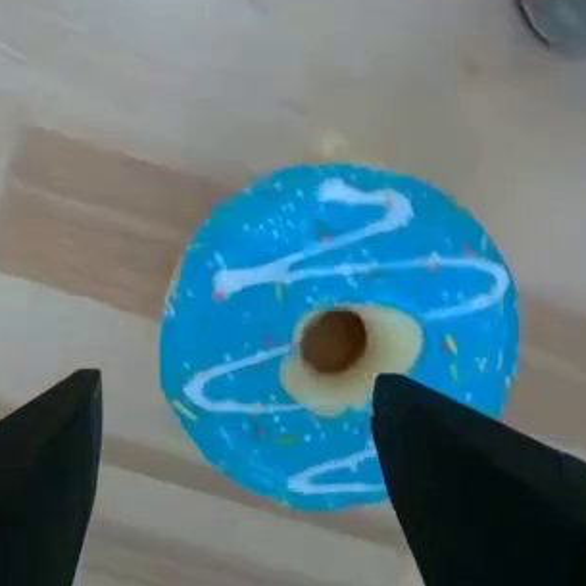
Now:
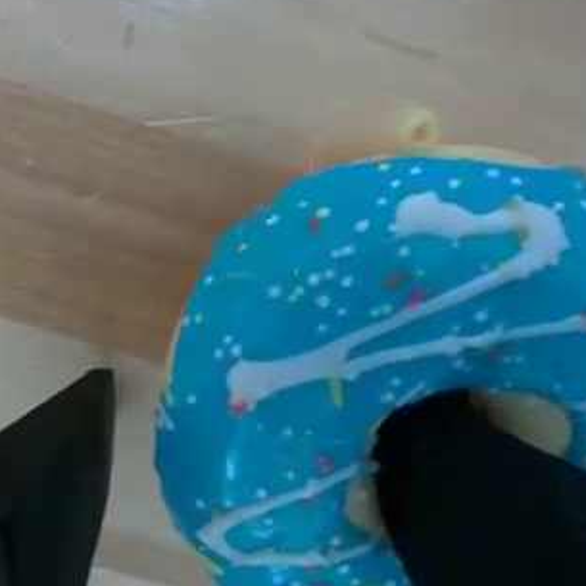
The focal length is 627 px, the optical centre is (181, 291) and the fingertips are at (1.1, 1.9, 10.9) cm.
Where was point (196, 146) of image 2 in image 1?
[173, 173]
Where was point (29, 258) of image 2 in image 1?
[65, 246]
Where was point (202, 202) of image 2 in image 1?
[181, 210]
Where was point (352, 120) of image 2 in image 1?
[275, 157]
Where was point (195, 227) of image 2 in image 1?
[177, 226]
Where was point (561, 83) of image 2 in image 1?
[409, 127]
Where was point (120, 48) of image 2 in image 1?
[123, 112]
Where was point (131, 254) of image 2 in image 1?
[135, 244]
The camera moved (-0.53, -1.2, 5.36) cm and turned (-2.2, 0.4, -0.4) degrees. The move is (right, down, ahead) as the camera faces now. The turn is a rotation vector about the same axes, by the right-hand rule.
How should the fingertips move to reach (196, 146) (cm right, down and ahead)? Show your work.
Match in image 1: (173, 173)
Lens distortion: small
Without the rotation = (173, 173) rotated by (2.2, -0.4, 0.4) degrees = (169, 148)
Disparity in x = 169 - 196 = -27 px
Pixels from centre = 169 - 181 = -12 px
Depth = (focal length × move right - pixels from centre × move ahead) / disparity = (627 × (-0.53) - (-12) × 5.36) / (-27) = (-332.31 - (-64.32)) / (-27) = -267.99 / (-27) = 9.9 cm
Right of the camera = (x - centre x) × depth / focal length = (196 - 181) × 9.9 / 627 = 0.2 cm
Down from the camera = (y - centre y) × depth / focal length = (146 - 291) × 9.9 / 627 = -2.3 cm
From the fingertips = (right, down, depth) - fingertips = (0.2, -2.3, 9.9) - (1.1, 1.9, 10.9) = (-0.9, -4.2, -1.0) cm
Is that point where the fingertips would close? no
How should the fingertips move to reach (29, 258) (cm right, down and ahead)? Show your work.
Match in image 1: (65, 246)
Lens distortion: small
Without the rotation = (65, 246) rotated by (2.2, -0.4, 0.4) degrees = (60, 221)
Disparity in y = 221 - 258 = -37 px
Pixels from centre = 221 - 291 = -70 px
Depth = (focal length × move down - pixels from centre × move ahead) / disparity = (627 × (-1.2) - (-70) × 5.36) / (-37) = (-752.4 - (-375.2)) / (-37) = -377.2 / (-37) = 10.2 cm
Right of the camera = (x - centre x) × depth / focal length = (29 - 181) × 10.2 / 627 = -2.5 cm
Down from the camera = (y - centre y) × depth / focal length = (258 - 291) × 10.2 / 627 = -0.5 cm
From the fingertips = (right, down, depth) - fingertips = (-2.5, -0.5, 10.2) - (1.1, 1.9, 10.9) = (-3.6, -2.4, -0.7) cm
Is that point where the fingertips would close? no
